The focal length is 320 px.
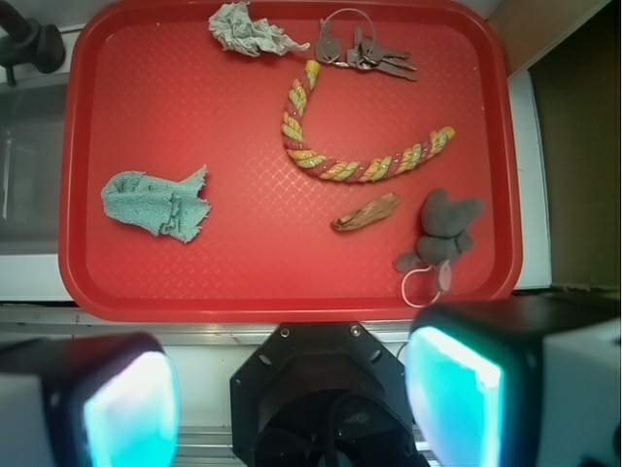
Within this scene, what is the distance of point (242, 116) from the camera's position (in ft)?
0.954

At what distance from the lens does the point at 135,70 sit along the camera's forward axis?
29.2cm

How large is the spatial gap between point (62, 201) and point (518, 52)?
17.16 inches

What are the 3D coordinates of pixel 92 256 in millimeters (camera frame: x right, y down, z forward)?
(-183, 16, 281)

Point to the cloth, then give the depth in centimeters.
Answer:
(155, 202), 25.7 centimeters

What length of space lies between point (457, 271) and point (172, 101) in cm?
30.5

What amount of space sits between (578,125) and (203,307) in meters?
0.368

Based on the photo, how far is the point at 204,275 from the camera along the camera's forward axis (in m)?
0.282

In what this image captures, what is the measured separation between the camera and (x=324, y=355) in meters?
0.262

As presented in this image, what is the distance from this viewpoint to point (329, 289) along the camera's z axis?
28.4 cm

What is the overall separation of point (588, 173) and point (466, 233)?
0.122m

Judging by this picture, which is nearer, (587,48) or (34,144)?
(587,48)

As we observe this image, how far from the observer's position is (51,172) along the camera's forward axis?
0.291 metres

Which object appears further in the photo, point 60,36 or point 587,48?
point 60,36

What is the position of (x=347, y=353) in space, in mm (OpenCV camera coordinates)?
(44, 97, 267)

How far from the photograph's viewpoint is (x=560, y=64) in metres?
0.271

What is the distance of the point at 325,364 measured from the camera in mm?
241
